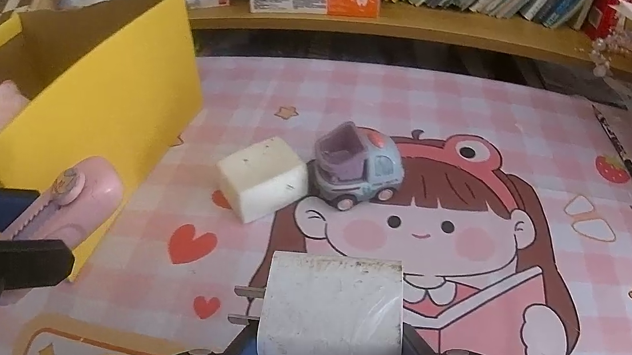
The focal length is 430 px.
Can the hand, opened 40 millimeters, get around the purple toy truck at (355, 174)? Reply YES or NO. -> NO.
What is the distance between the camera and the pink cartoon mat at (512, 138) in mm? -> Approximately 349 millimeters.
Which has the larger depth value, the white plug adapter at (332, 312) or the white sponge block at (262, 176)? -> The white sponge block.
Do you think the pen at (618, 147) or the yellow box at (111, 92) is closer to the camera? -> The yellow box is closer.
Could a parallel gripper set to 40 millimeters close around the white sponge block at (262, 176)? Reply YES or NO. -> NO.
